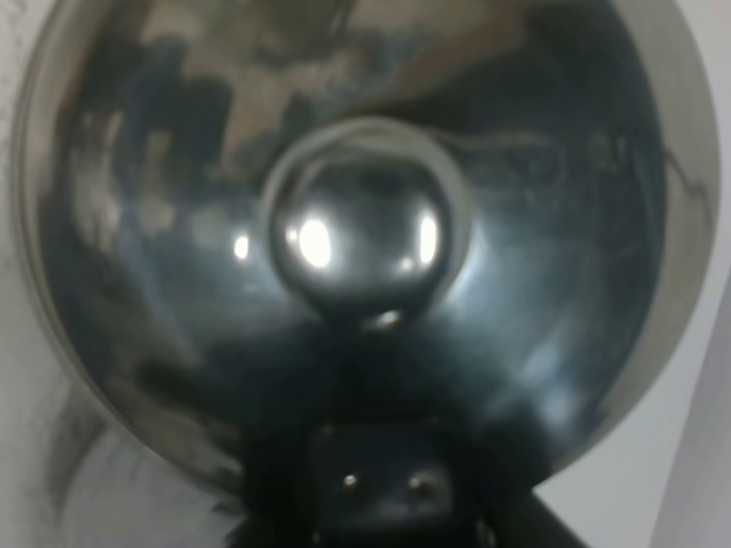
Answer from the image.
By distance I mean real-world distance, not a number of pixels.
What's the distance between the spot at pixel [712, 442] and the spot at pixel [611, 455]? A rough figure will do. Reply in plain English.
The real-world distance between the spot at pixel [712, 442] and the spot at pixel [611, 455] is approximately 16 cm.
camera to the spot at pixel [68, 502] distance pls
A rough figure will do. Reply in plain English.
Judging by eye, the spot at pixel [68, 502] is 22 cm from the camera.
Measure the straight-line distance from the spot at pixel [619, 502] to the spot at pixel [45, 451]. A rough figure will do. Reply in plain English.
Taking depth into account, the spot at pixel [619, 502] and the spot at pixel [45, 451] are 42 cm apart.
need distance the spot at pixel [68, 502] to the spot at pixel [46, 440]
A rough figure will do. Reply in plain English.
The real-world distance between the spot at pixel [68, 502] and the spot at pixel [46, 440] is approximately 2 cm.
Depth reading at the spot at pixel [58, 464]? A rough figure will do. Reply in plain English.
The spot at pixel [58, 464] appears at a camera distance of 21 cm.
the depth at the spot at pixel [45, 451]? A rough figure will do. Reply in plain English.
Relative to the camera, the spot at pixel [45, 451] sits at a depth of 21 cm.
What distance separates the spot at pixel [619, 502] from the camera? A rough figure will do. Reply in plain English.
The distance between the lens and the spot at pixel [619, 502] is 53 cm.
